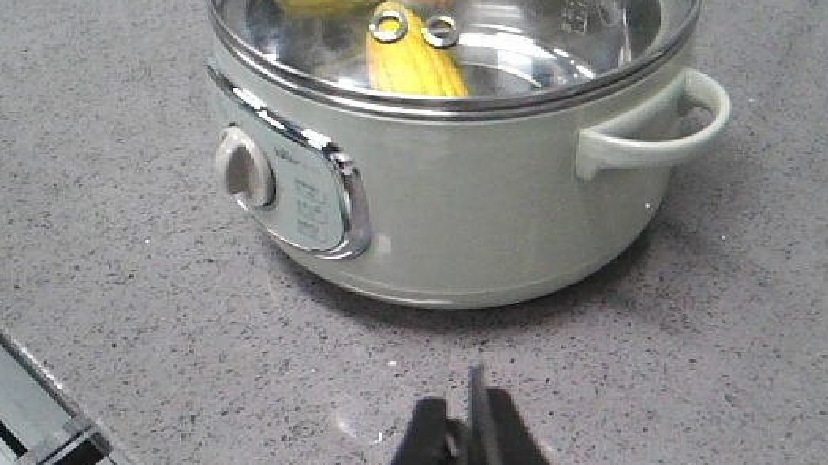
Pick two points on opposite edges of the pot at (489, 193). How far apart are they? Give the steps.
Actual span ≈ 22.9 cm
Opposite edges: (213, 94), (726, 94)
Span in pixels = 726 - 213 = 513 px
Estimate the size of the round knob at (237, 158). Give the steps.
Actual span ≈ 3.7 cm
Opposite edges: (224, 132), (261, 205)
Span in pixels = √((261 - 224)² + (205 - 132)²) = 82 px
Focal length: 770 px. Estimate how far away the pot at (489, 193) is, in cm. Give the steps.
Depth = focal length · actual span / span in pixels = 770 · 22.9 / 513 = 34.4 cm
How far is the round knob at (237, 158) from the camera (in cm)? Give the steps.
Depth = focal length · actual span / span in pixels = 770 · 3.7 / 82 = 34.7 cm
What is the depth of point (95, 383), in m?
0.376
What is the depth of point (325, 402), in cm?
36.8
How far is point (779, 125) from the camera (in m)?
0.525
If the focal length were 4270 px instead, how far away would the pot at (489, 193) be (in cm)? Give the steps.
Depth = focal length · actual span / span in pixels = 4270 · 22.9 / 513 = 190.6 cm
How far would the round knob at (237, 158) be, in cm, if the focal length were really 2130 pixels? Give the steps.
Depth = focal length · actual span / span in pixels = 2130 · 3.7 / 82 = 96.1 cm
